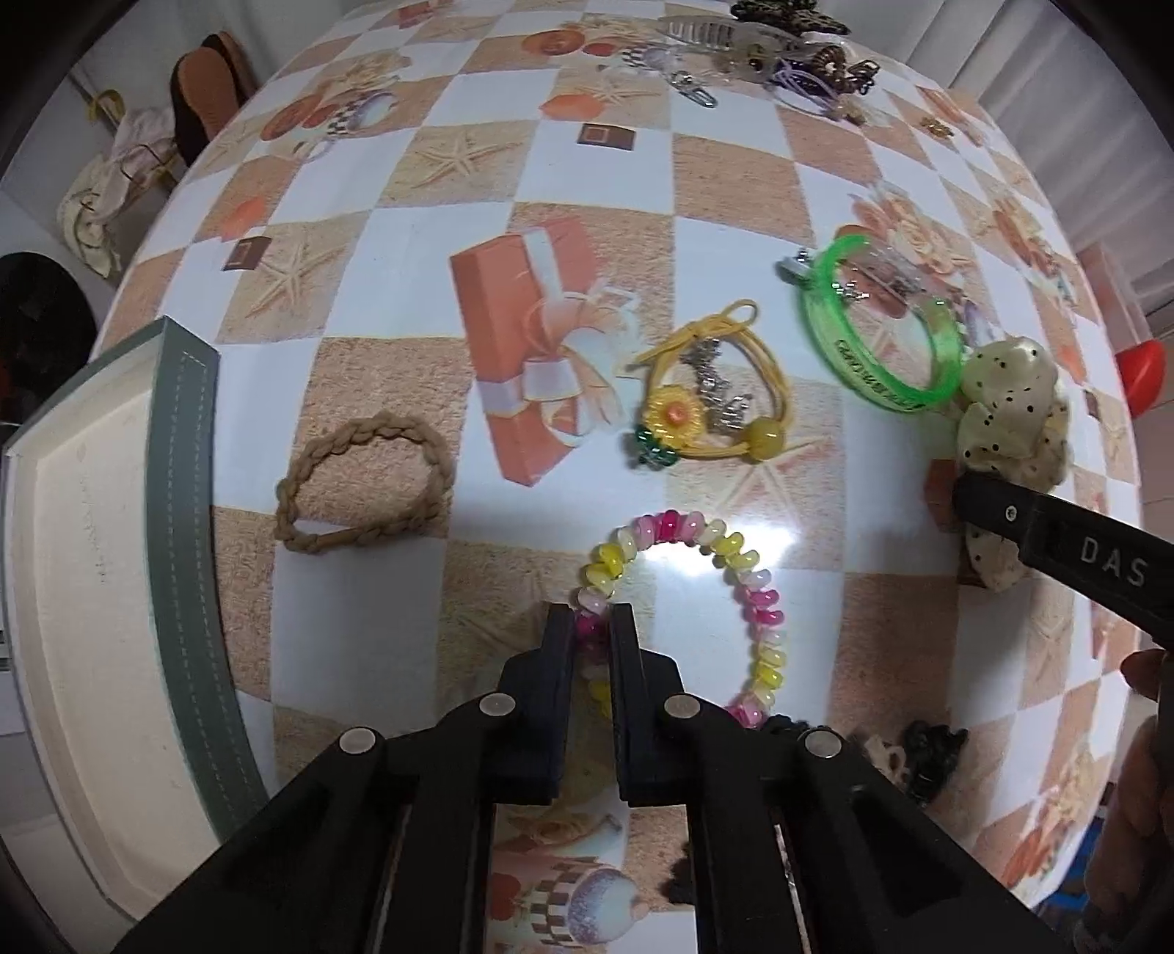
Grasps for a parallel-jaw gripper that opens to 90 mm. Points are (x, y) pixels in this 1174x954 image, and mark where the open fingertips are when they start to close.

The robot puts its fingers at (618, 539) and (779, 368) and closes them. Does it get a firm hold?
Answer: No

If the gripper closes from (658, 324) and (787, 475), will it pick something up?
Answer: Yes

